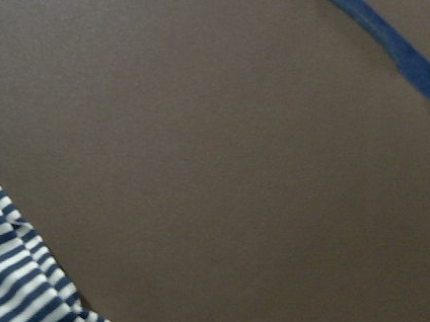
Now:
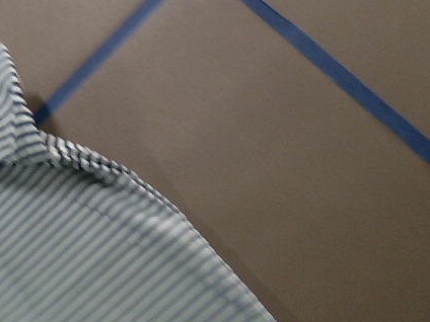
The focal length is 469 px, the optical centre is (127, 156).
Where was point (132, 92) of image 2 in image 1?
out of view
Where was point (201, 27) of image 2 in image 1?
out of view
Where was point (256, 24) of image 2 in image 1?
out of view
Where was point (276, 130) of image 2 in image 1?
out of view
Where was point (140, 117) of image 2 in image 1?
out of view
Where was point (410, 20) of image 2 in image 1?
out of view
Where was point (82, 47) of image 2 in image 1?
out of view
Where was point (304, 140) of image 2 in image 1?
out of view
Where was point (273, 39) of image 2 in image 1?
out of view
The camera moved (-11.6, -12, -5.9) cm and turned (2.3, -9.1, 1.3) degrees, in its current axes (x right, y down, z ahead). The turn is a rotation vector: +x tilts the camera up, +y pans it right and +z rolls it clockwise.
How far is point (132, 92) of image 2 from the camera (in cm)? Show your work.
Same point in image 1: out of view, so can't triangulate
Depth ≈ 29.5 cm
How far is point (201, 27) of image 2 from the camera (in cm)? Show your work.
Same point in image 1: out of view, so can't triangulate
Depth ≈ 29.0 cm
